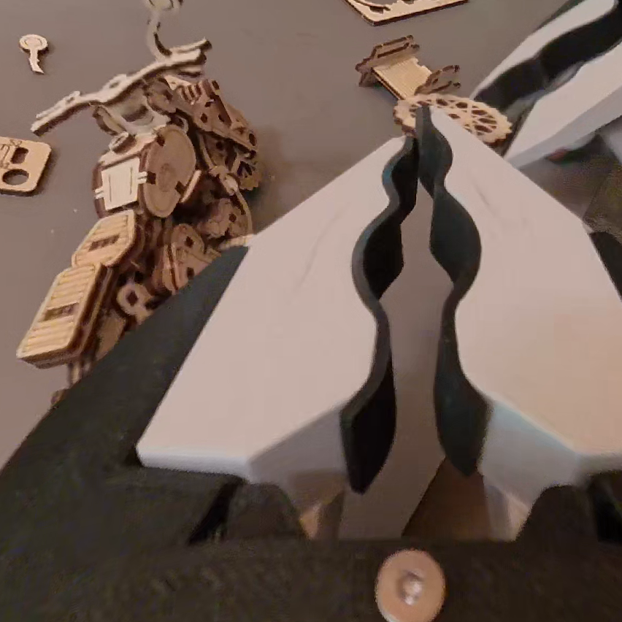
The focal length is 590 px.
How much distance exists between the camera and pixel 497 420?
0.070 meters

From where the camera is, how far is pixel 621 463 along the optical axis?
0.064 m

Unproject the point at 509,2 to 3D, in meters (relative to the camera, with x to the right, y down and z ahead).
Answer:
(0.134, -0.209, 0.349)

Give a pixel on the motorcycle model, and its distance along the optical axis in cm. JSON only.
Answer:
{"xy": [168, 169], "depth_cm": 17.0}

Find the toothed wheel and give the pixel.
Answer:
(460,116)

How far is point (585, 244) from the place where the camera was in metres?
0.088

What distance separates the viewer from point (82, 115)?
22.9 cm

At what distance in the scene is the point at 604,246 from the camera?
0.288 feet

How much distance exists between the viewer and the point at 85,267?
0.504 feet

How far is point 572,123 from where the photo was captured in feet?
0.624

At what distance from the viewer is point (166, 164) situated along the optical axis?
17.0cm

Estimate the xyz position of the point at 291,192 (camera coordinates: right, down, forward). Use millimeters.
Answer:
(-6, -48, 230)
